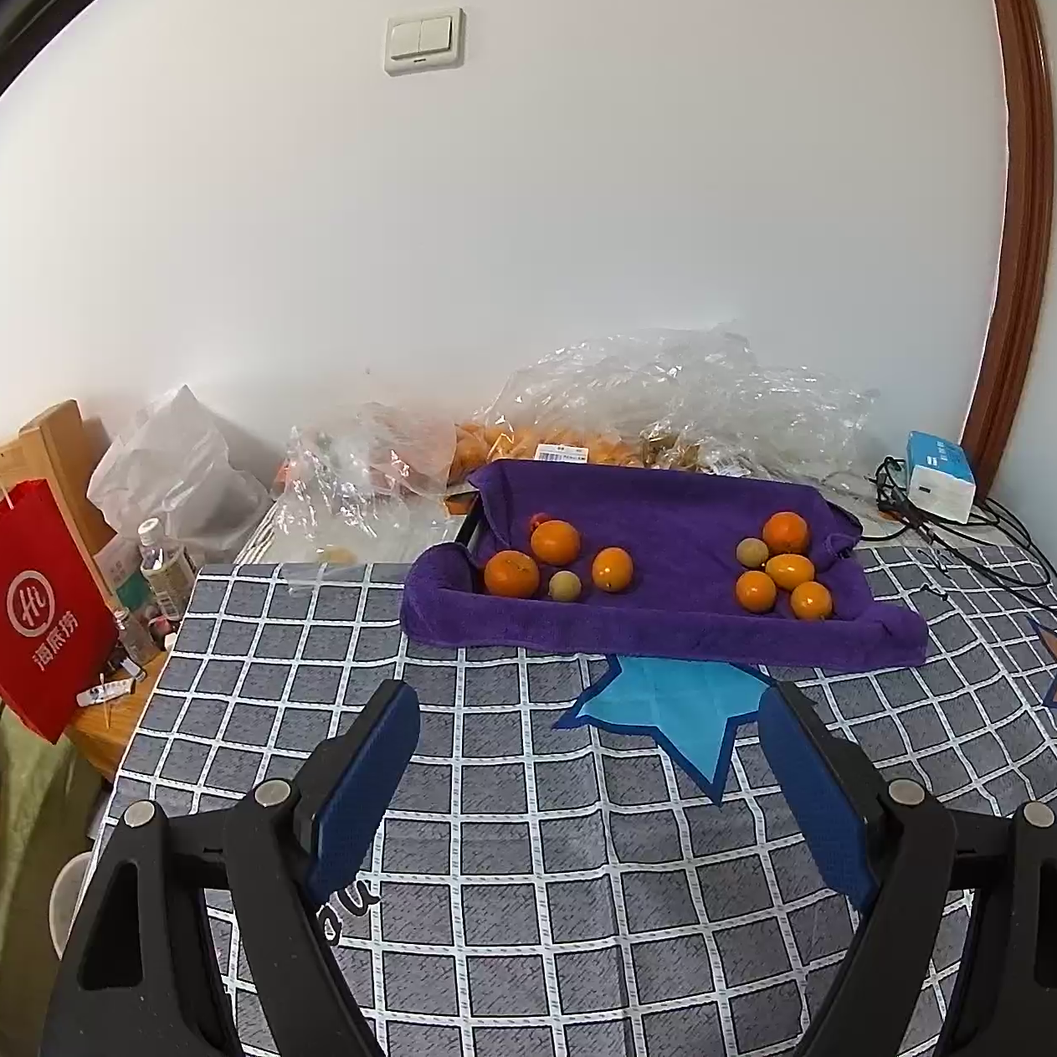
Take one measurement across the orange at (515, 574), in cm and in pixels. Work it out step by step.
Real size ≈ 4.1 cm
Edge pixels: (484, 574), (539, 574)
Size in pixels = 539 − 484 = 55 px
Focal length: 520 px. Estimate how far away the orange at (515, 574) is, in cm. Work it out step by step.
Depth = focal length × real size / size in pixels = 520 × 4.1 / 55 = 38.8 cm
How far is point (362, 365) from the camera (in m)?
0.562
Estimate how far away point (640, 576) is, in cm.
41.6
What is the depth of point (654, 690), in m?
0.328
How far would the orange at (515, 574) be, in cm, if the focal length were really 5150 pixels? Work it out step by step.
Depth = focal length × real size / size in pixels = 5150 × 4.1 / 55 = 383.9 cm
